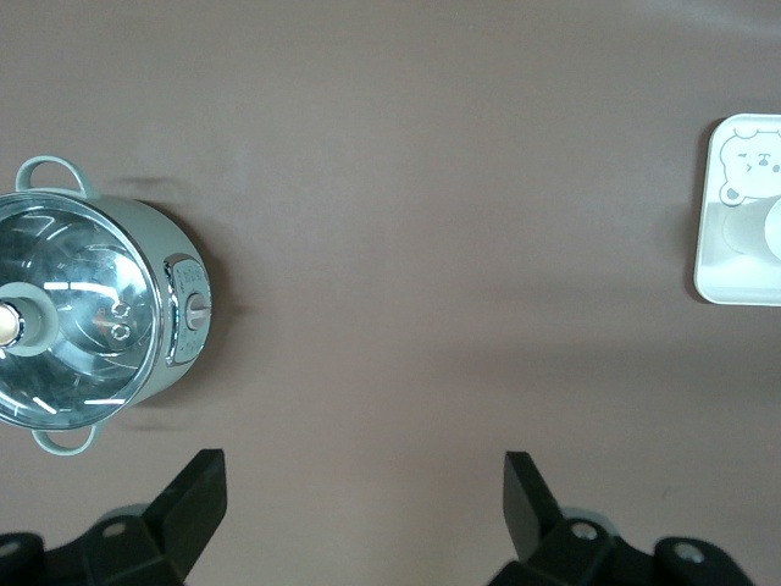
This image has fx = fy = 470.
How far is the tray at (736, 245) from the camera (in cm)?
55.2
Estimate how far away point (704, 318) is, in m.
0.580
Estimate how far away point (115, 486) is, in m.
0.632
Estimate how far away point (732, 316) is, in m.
0.579
